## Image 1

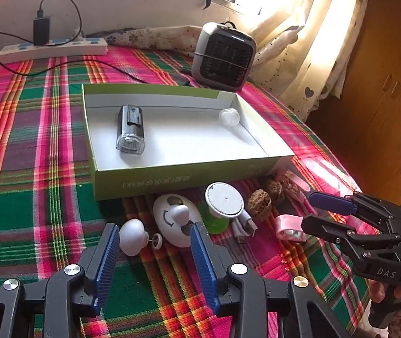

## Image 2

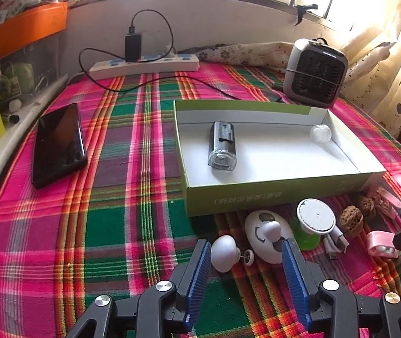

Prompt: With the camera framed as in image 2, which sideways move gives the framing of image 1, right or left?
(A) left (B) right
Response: (B)

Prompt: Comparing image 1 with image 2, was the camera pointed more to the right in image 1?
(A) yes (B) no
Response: (A)

